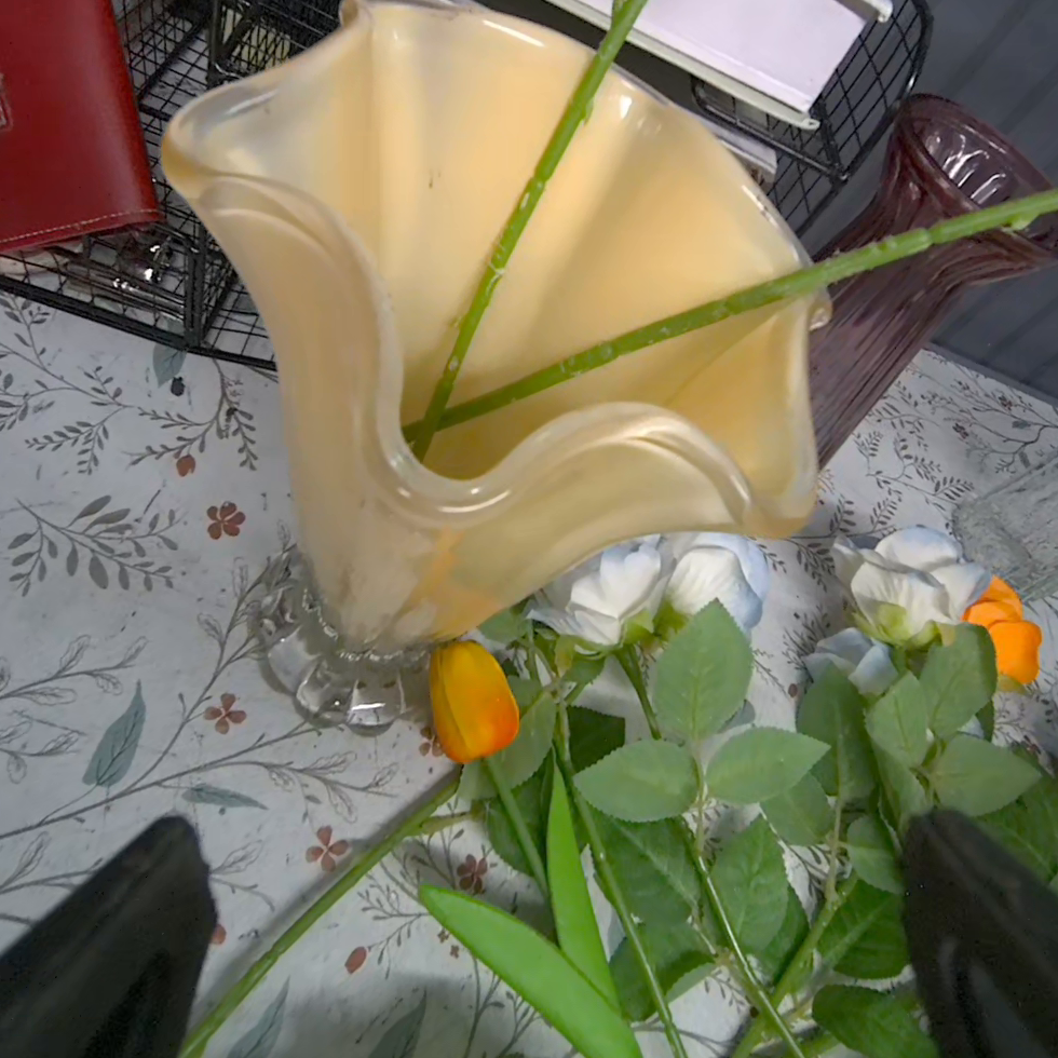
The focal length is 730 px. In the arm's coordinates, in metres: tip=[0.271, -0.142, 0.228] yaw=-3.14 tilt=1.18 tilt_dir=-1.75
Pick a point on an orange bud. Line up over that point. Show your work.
Orange bud: at (475, 699)
Where the gripper would land: (306, 977)
Offset right in the picture ≈ 0.043 m
Offset up in the picture ≈ 0.084 m
Picture right, in the arm's axes = (cos(yaw), sin(yaw)) = (cos(-3.14), sin(-3.14)) = (-1.000, -0.002)
Picture up, in the arm's axes = (-sin(yaw), cos(yaw)) = (0.002, -1.000)
Move = offset right × picture right + offset up × picture up = 0.043 × (-1.000, -0.002) + 0.084 × (0.002, -1.000) = (-0.043, -0.084) m
New position = tip + move = (0.271, -0.142) + (-0.043, -0.084) = (0.228, -0.226) m
Length of the move = √((-0.043)² + (-0.084)²) = 0.094 m
Already lined up (within 0.02 m)? 0.094 ≥ 0.02, so no
